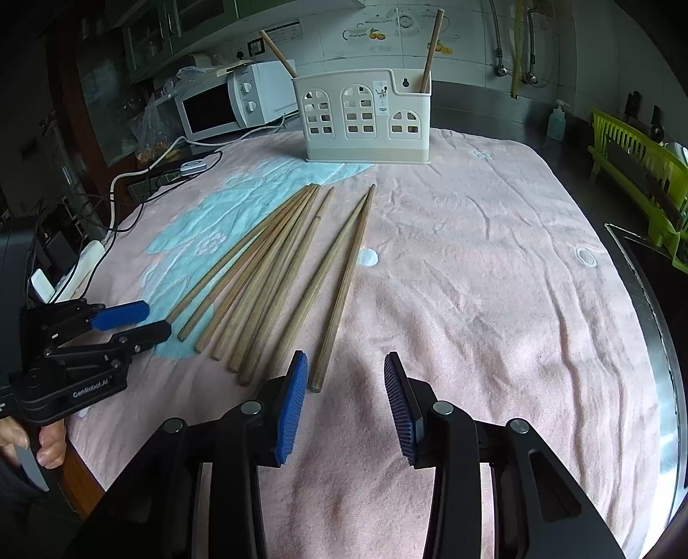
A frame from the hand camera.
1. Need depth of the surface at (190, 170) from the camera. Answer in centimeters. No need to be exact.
44 centimeters
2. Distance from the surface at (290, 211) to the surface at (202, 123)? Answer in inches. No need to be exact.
37 inches
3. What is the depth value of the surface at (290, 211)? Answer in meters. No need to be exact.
0.27 meters
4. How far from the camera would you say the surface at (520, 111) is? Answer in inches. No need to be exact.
27 inches
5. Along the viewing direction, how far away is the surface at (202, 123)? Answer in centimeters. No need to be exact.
80 centimeters
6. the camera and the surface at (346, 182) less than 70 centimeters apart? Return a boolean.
true
